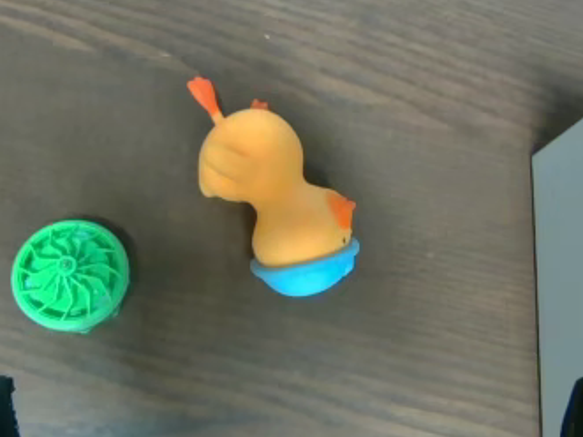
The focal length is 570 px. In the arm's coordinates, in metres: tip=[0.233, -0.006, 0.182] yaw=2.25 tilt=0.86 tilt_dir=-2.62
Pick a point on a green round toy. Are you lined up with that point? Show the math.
Green round toy: pixel (73, 263)
Going straight down, the gripper lands at: (201, 425)
Gap right in the image ~ -0.063 m
Gap up in the image ~ 0.068 m
Image right, in the arm's axes = (cos(yaw), sin(yaw)) = (cos(2.25), sin(2.25)) = (-0.628, 0.778)
Image up, in the arm's axes = (-sin(yaw), cos(yaw)) = (-0.778, -0.628)
Move = gap right * image right + gap up * image up = -0.063 * (-0.628, 0.778) + 0.068 * (-0.778, -0.628) = (-0.013, -0.092) m
Target = tip + move = (0.233, -0.006) + (-0.013, -0.092) = (0.220, -0.098) m
Distance to move = sqrt((-0.013)**2 + (-0.092)**2) = 0.093 m
Lined up (within 0.02 m)? 0.093 >= 0.02, so no
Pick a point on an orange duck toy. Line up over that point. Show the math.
Orange duck toy: pixel (303, 242)
Going straight down, the gripper lands at: (201, 425)
Gap right in the image ~ 0.040 m
Gap up in the image ~ 0.080 m
Image right, in the arm's axes = (cos(yaw), sin(yaw)) = (cos(2.25), sin(2.25)) = (-0.628, 0.778)
Image up, in the arm's axes = (-sin(yaw), cos(yaw)) = (-0.778, -0.628)
Move = gap right * image right + gap up * image up = 0.040 * (-0.628, 0.778) + 0.080 * (-0.778, -0.628) = (-0.087, -0.019) m
Target = tip + move = (0.233, -0.006) + (-0.087, -0.019) = (0.146, -0.025) m
Distance to move = sqrt((-0.087)**2 + (-0.019)**2) = 0.089 m
Lined up already (within 0.02 m)? 0.089 >= 0.02, so no
